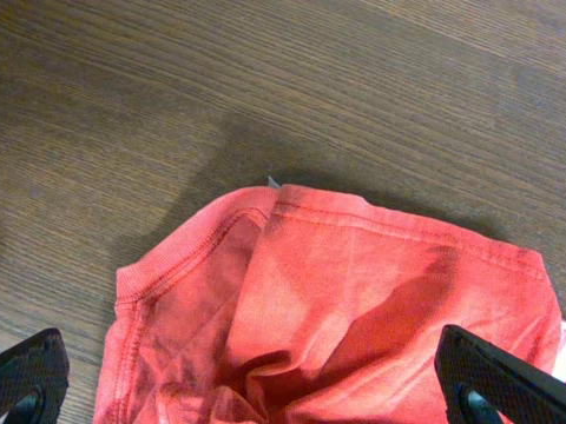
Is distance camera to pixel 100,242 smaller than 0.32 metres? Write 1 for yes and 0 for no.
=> 1
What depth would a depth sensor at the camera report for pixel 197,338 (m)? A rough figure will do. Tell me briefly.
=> 0.21 metres.
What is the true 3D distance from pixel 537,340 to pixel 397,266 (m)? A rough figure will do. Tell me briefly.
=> 0.09 metres or so.
